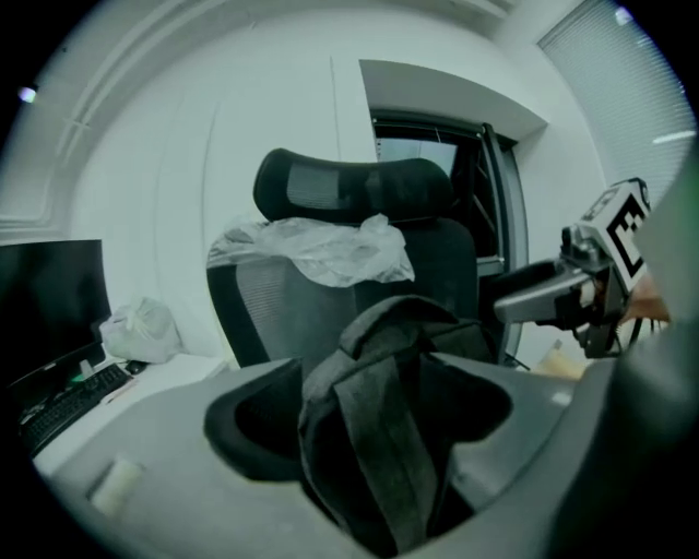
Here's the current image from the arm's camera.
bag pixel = 382,371
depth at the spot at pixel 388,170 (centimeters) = 29
